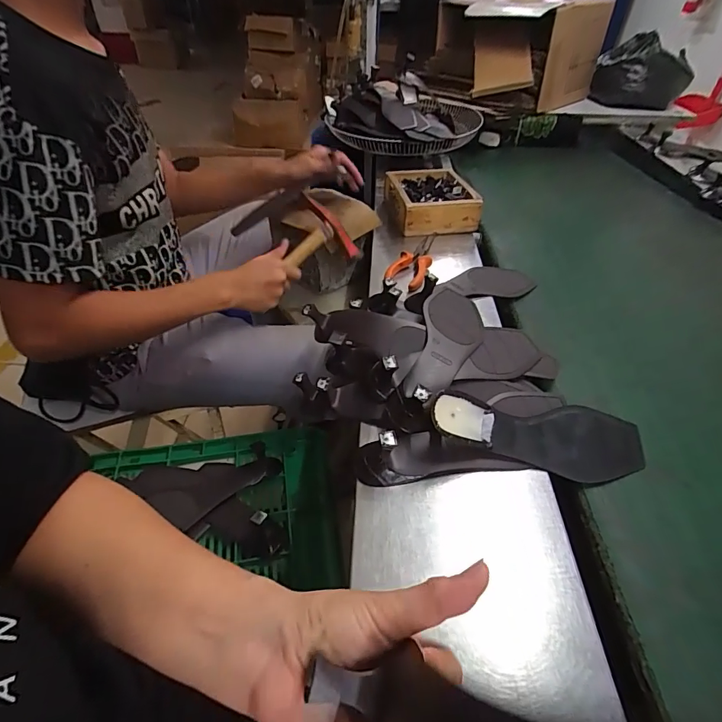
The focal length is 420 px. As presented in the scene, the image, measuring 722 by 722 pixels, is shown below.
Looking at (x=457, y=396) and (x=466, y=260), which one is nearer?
(x=457, y=396)

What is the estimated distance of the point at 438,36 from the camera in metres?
1.607

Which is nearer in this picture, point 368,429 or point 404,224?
point 368,429

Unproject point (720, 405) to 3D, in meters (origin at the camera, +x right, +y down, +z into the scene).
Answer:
(0.447, 0.055, 0.528)

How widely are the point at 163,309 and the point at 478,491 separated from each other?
0.470 m

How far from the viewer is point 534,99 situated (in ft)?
4.563

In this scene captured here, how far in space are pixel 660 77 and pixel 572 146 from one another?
413mm

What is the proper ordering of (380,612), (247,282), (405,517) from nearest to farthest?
(380,612) → (405,517) → (247,282)

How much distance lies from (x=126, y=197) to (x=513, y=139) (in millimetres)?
1329

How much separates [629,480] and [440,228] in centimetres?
54.7

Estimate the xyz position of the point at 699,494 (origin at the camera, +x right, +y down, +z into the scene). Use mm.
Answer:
(364, 144, 458)

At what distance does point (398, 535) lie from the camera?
1.293 feet

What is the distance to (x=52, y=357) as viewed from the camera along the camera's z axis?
1.812 ft

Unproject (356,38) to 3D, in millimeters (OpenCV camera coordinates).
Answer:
(-15, -1101, 1452)

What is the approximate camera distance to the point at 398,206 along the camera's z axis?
845 mm

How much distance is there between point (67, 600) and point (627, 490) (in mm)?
501

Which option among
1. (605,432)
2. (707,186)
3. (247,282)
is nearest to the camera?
(605,432)

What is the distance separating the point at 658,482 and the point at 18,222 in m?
0.757

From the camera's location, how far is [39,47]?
1.610ft

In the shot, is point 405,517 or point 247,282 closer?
point 405,517

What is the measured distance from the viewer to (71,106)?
1.572ft

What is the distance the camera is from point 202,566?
25.9cm

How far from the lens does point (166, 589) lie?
9.72 inches
